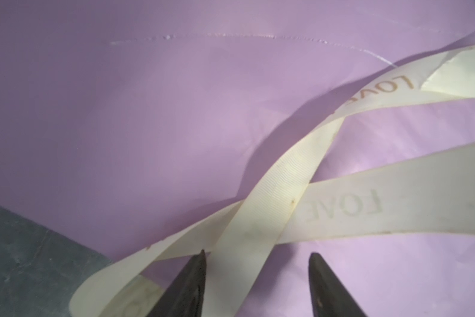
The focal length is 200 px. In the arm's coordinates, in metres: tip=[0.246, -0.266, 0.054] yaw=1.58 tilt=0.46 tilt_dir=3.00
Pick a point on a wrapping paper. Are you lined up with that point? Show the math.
Wrapping paper: at (142, 89)
Spot straight below the gripper: (250, 262)
Gap right in the picture ≈ -0.049 m
Gap up in the picture ≈ 0.077 m
Picture right, in the arm's axes = (cos(yaw), sin(yaw)) = (cos(1.58), sin(1.58)) = (-0.009, 1.000)
Picture up, in the arm's axes = (-sin(yaw), cos(yaw)) = (-1.000, -0.009)
Move = gap right × picture right + gap up × picture up = -0.049 × (-0.009, 1.000) + 0.077 × (-1.000, -0.009) = (-0.077, -0.050) m
Goal = tip + move = (0.246, -0.266) + (-0.077, -0.050) = (0.169, -0.316) m
Distance to move = √((-0.077)² + (-0.050)²) = 0.092 m
Lined up (within 0.02 m)? 0.092 ≥ 0.02, so no
